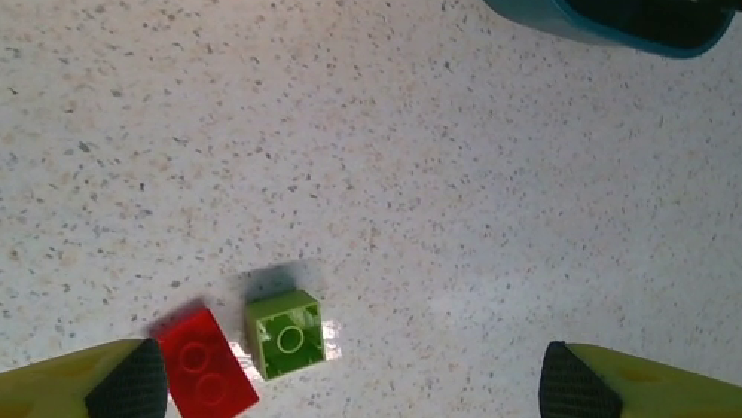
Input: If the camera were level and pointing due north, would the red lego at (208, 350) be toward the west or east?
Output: west
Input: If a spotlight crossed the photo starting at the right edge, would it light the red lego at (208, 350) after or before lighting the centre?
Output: after
